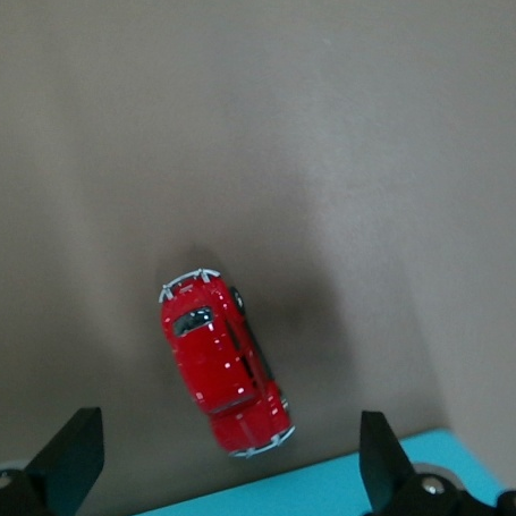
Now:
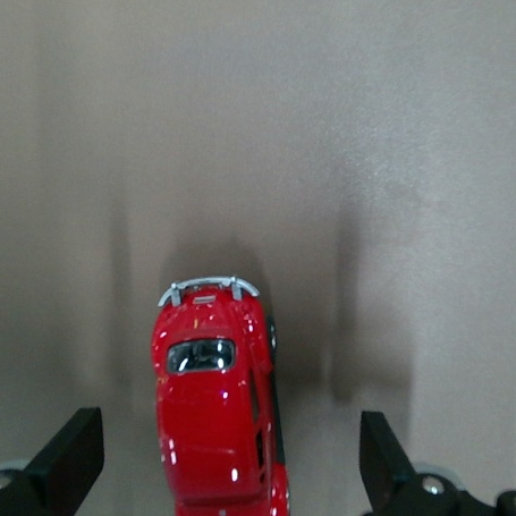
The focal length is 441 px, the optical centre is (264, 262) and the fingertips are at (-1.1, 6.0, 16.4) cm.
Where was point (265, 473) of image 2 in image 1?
[256, 381]
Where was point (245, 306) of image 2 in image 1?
[213, 285]
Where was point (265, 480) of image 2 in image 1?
[258, 385]
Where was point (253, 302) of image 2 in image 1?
[217, 280]
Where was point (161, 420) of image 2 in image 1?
[182, 365]
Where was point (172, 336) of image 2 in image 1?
[173, 317]
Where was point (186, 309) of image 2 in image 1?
[177, 298]
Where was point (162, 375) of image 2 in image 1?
[173, 342]
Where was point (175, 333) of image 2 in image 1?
[174, 315]
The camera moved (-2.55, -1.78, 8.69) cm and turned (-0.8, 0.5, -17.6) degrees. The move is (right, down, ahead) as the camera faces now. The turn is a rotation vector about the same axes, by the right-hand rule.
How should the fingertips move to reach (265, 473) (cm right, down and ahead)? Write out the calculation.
Same point in image 1: (256, 381)
Lens distortion: small
Corrected for the turn = (256, 381) rotated by (0.8, -0.5, 17.6) degrees = (218, 366)
Shift in y = 366 − 473 = -107 px
Pixels from centre = 366 − 262 = 104 px
Depth = (focal length × move down − pixels from centre × move ahead) ÷ shift = (441 × (-1.78) − 104 × 8.69) ÷ (-107) = (-784.98 − 903.76) ÷ (-107) = -1688.74 ÷ (-107) = 15.8 cm
Right of the camera = (x − centre x) × depth ÷ focal length = (265 − 264) × 15.8 ÷ 441 = 0.0 cm
Down from the camera = (y − centre y) × depth ÷ focal length = (473 − 262) × 15.8 ÷ 441 = 7.6 cm
From the fingertips = (right, down, depth) − fingertips = (0.0, 7.6, 15.8) − (-1.1, 6.0, 16.4) = (1.1, 1.6, -0.6) cm
If I closed now, would that point be between the fingertips? maybe
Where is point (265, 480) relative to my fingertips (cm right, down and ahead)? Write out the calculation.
Same point in image 1: (258, 385)
Lens distortion: small
Corrected for the turn = (258, 385) rotated by (0.8, -0.5, 17.6) degrees = (218, 370)
Shift in y = 370 − 480 = -110 px
Pixels from centre = 370 − 262 = 108 px
Depth = (focal length × move down − pixels from centre × move ahead) ÷ shift = (441 × (-1.78) − 108 × 8.69) ÷ (-110) = (-784.98 − 938.52) ÷ (-110) = -1723.5 ÷ (-110) = 15.7 cm
Right of the camera = (x − centre x) × depth ÷ focal length = (265 − 264) × 15.7 ÷ 441 = 0.0 cm
Down from the camera = (y − centre y) × depth ÷ focal length = (480 − 262) × 15.7 ÷ 441 = 7.8 cm
From the fingertips = (right, down, depth) − fingertips = (0.0, 7.8, 15.7) − (-1.1, 6.0, 16.4) = (1.1, 1.8, -0.7) cm
If I closed now, would that point be between the fingertips? maybe
